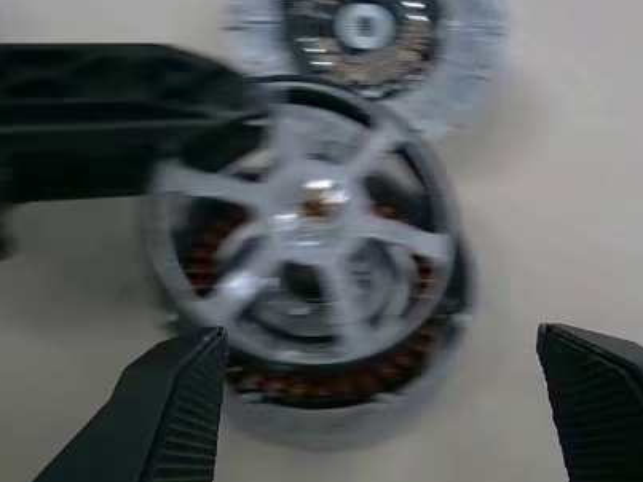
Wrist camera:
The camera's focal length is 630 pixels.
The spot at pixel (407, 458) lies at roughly 15.9 centimetres from the camera.
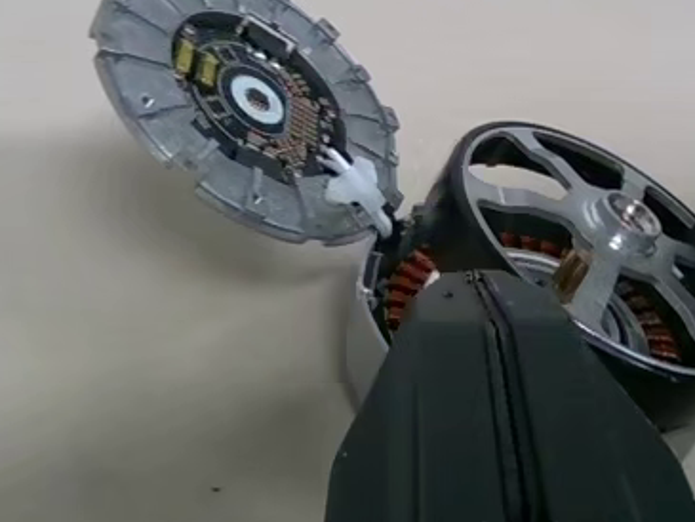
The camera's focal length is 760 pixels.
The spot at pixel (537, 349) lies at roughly 7.3 centimetres from the camera.
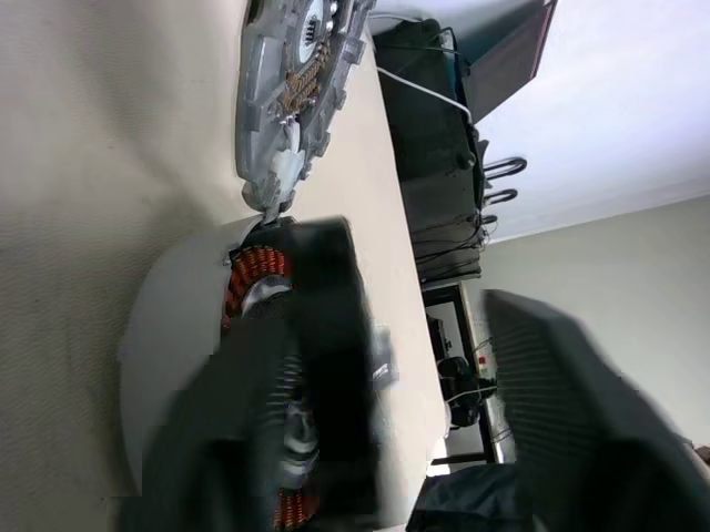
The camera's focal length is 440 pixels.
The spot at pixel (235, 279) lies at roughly 10.5 centimetres from the camera.
